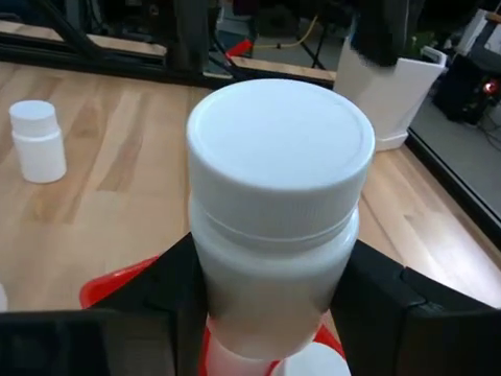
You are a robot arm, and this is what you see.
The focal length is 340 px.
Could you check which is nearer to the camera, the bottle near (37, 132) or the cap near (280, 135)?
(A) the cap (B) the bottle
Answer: (A) the cap
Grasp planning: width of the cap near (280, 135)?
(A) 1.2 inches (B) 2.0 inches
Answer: (A) 1.2 inches
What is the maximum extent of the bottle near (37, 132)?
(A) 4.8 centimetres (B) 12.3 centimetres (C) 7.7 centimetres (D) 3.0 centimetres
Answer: (C) 7.7 centimetres
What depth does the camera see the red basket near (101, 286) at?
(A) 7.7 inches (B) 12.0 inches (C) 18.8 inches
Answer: (A) 7.7 inches
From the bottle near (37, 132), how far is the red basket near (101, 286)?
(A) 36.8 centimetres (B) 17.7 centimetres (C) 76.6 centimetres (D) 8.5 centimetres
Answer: (B) 17.7 centimetres
